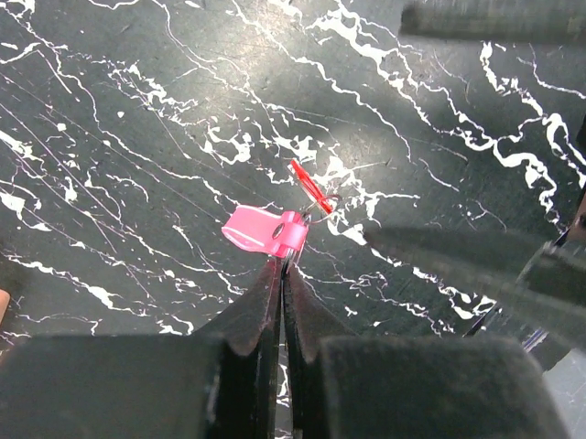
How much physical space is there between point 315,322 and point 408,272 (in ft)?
1.01

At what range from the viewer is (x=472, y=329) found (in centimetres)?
40.0

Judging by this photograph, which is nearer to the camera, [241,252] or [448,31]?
[448,31]

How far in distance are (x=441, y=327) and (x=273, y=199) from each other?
239 millimetres

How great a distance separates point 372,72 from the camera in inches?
11.82

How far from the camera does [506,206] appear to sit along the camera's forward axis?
0.35 metres

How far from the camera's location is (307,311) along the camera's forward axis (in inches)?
3.53

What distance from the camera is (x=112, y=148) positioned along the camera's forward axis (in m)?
0.30

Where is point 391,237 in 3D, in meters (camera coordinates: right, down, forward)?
(0.038, 0.006, 0.128)

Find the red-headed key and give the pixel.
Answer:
(310,187)

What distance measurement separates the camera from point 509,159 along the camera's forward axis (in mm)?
339

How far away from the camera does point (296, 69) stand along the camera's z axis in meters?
0.29

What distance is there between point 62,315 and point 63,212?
0.10 meters

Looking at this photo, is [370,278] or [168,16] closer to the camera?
[168,16]

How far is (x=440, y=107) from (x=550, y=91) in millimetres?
105

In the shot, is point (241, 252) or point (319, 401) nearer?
point (319, 401)

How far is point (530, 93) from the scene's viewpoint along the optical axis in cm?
32.1

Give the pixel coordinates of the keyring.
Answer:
(295, 229)

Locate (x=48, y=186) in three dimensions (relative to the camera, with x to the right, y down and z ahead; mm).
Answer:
(-202, -30, 302)
